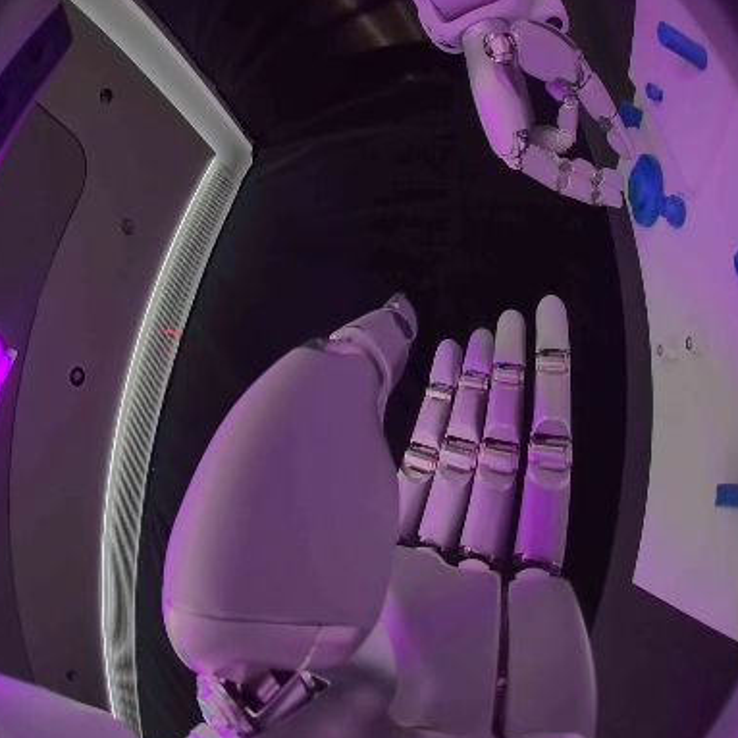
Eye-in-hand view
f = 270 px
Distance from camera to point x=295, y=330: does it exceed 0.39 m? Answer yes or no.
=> yes
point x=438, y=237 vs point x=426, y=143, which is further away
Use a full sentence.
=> When point x=438, y=237 and point x=426, y=143 are compared by camera distance, the farther is point x=426, y=143.
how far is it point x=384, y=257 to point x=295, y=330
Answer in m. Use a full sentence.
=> The direct distance between point x=384, y=257 and point x=295, y=330 works out to 0.314 m.
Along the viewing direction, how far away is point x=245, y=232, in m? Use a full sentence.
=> The distance from the camera to point x=245, y=232 is 1.077 m.
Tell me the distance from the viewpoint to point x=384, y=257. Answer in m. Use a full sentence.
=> From the lens, point x=384, y=257 is about 0.732 m away.
